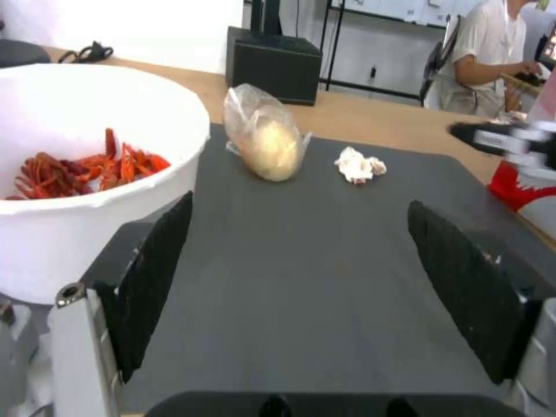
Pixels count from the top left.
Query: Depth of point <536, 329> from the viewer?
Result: About 7.2 centimeters.
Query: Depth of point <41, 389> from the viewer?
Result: About 7.2 centimeters.
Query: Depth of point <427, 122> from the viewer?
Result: About 74.0 centimeters.
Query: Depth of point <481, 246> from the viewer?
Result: About 8.7 centimeters.
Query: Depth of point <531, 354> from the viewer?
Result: About 7.2 centimeters.
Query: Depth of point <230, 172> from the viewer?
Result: About 40.1 centimeters.
